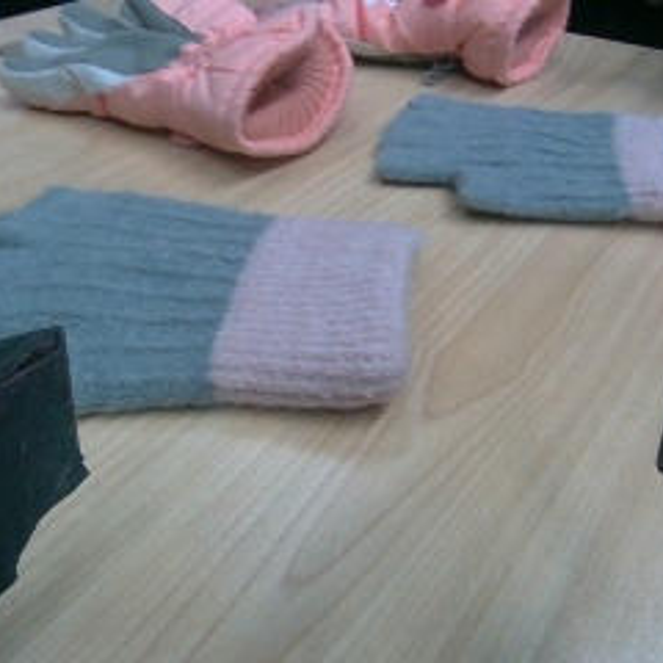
Suppose the camera sits at the origin with axes x right, y down, z forward. Where, in centimeters, is the knit glove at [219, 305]?
Answer:
(-2.8, -0.8, 18.3)
